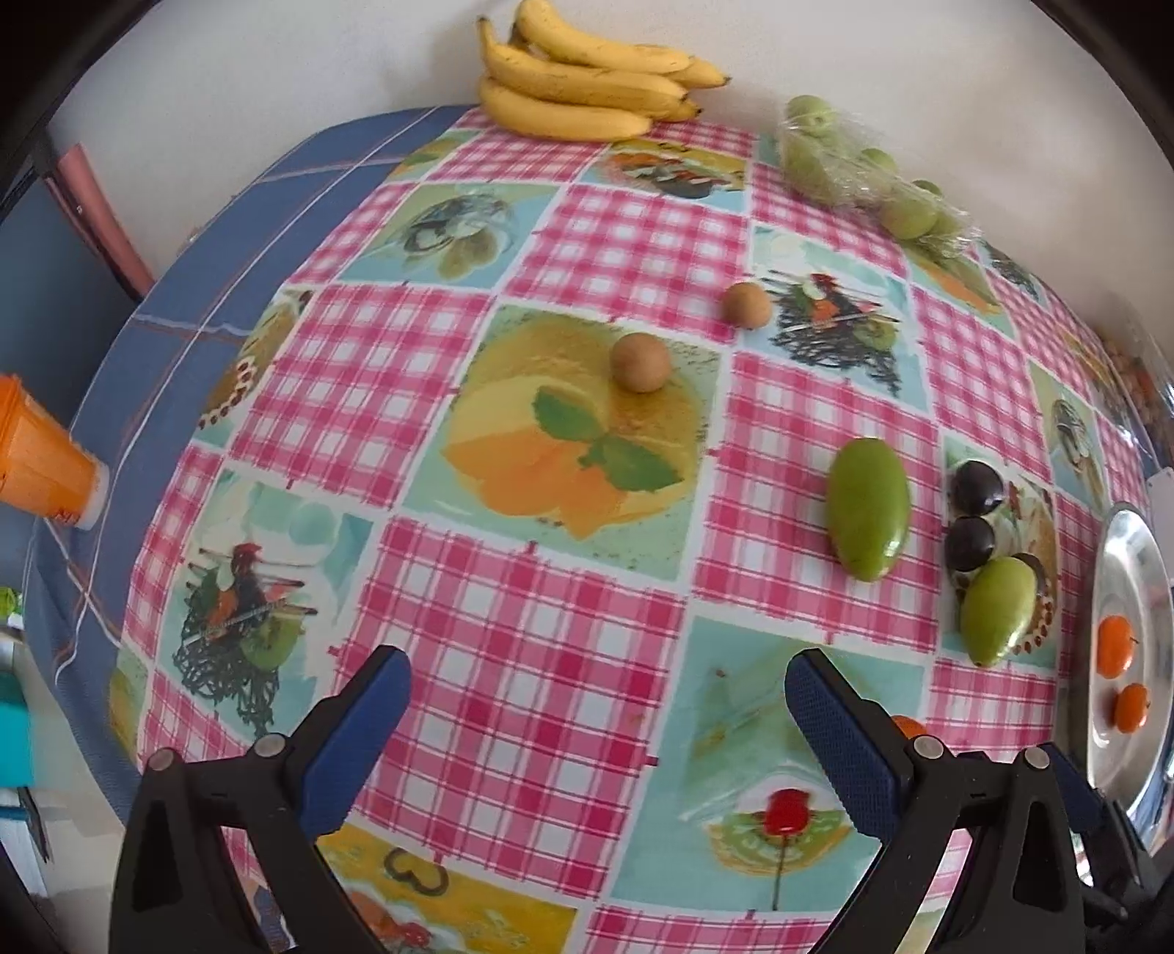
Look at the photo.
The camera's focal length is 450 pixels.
Prompt: Would the small round brown fruit seen at (642, 365) go between two walls 10 millimetres apart? True or false?
Response: false

Prompt: What's the depth to the green fruit seen at (866, 478)? [mm]
Response: around 149 millimetres

Prompt: I want to know how far the checked table cover seen at (417, 461) is from the camera. [mm]
Response: around 183 millimetres

Prompt: Camera distance of the small round brown fruit seen at (642, 365)? [mm]
Response: around 178 millimetres

